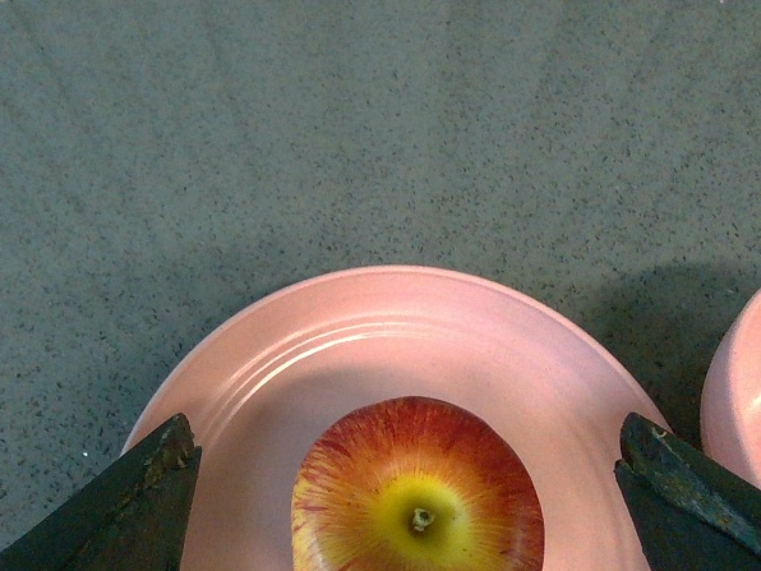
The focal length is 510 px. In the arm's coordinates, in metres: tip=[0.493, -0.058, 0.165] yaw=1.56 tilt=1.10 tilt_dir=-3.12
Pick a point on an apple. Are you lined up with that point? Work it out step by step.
Apple: at (416, 517)
Spot straight below the gripper: (392, 470)
Offset right in the picture ≈ 0.006 m
Offset up in the picture ≈ -0.012 m
Picture right, in the arm's axes = (cos(yaw), sin(yaw)) = (cos(1.56), sin(1.56)) = (0.011, 1.000)
Picture up, in the arm's axes = (-sin(yaw), cos(yaw)) = (-1.000, 0.011)
Move = offset right · picture right + offset up · picture up = 0.006 · (0.011, 1.000) + (-0.012) · (-1.000, 0.011) = (0.012, 0.006) m
Target = tip + move = (0.493, -0.058) + (0.012, 0.006) = (0.505, -0.052) m
Length of the move = √(0.012² + 0.006²) = 0.013 m
Lined up (within 0.02 m)? 0.013 < 0.02, so yes
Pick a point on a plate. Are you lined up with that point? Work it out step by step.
Plate: at (342, 341)
Spot straight below the gripper: (392, 470)
Offset right in the picture ≈ -0.017 m
Offset up in the picture ≈ 0.069 m
Picture right, in the arm's axes = (cos(yaw), sin(yaw)) = (cos(1.56), sin(1.56)) = (0.011, 1.000)
Picture up, in the arm's axes = (-sin(yaw), cos(yaw)) = (-1.000, 0.011)
Move = offset right · picture right + offset up · picture up = -0.017 · (0.011, 1.000) + 0.069 · (-1.000, 0.011) = (-0.069, -0.016) m
Target = tip + move = (0.493, -0.058) + (-0.069, -0.016) = (0.424, -0.074) m
Length of the move = √((-0.069)² + (-0.016)²) = 0.071 m
Lined up (within 0.02 m)? 0.071 ≥ 0.02, so no
